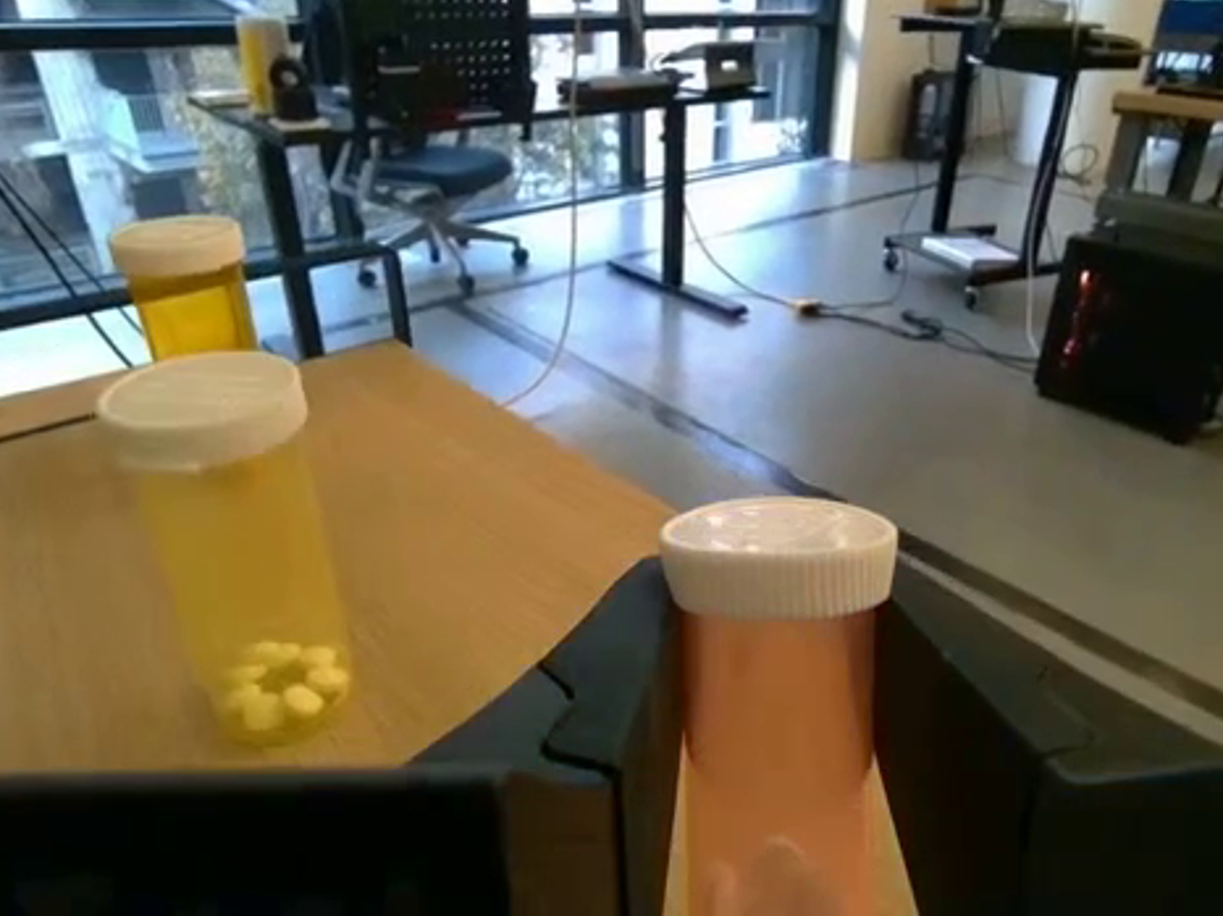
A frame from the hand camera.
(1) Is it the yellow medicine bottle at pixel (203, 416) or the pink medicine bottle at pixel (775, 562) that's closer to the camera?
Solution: Should be the pink medicine bottle.
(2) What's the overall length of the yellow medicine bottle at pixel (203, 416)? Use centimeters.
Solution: It's 6.5 cm long.
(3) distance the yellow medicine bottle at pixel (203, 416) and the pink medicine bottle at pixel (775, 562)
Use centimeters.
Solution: Looks like 8.2 cm.
